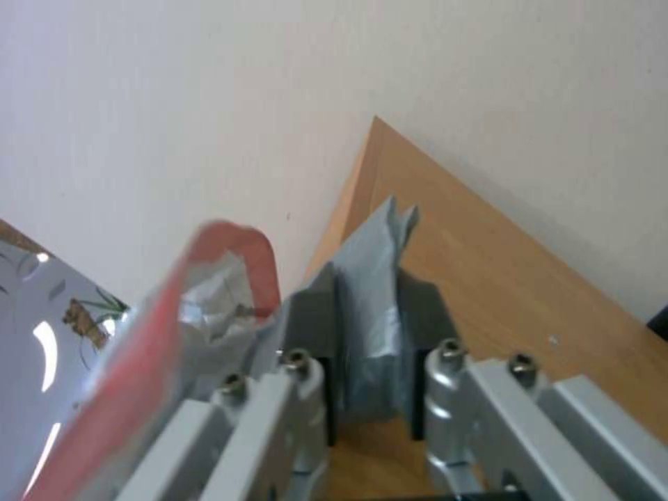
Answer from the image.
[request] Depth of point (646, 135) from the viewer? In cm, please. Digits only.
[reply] 37.6
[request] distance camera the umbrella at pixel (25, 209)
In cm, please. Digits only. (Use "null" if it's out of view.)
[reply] null
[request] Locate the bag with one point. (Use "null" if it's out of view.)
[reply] (376, 244)
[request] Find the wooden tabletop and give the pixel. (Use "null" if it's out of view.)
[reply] (501, 278)
